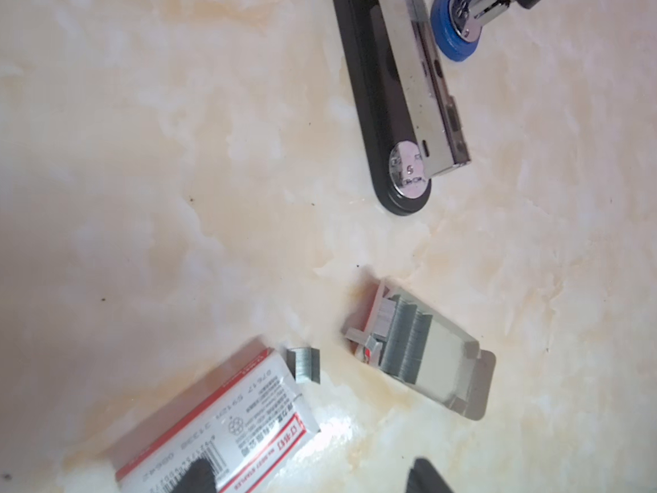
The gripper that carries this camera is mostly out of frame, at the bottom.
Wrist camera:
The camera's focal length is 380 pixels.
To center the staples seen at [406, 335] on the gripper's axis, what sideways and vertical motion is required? right by 5.2cm; down by 3.3cm
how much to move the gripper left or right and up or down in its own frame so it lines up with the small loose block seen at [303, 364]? left by 0.1cm; down by 2.8cm
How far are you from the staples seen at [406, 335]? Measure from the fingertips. 11.6cm
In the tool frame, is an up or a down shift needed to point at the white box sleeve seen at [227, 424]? down
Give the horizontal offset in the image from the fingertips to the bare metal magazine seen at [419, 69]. right by 5.4cm
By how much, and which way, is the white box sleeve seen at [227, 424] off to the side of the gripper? left by 2.9cm
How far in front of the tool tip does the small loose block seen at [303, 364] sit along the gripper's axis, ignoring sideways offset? 7.3cm
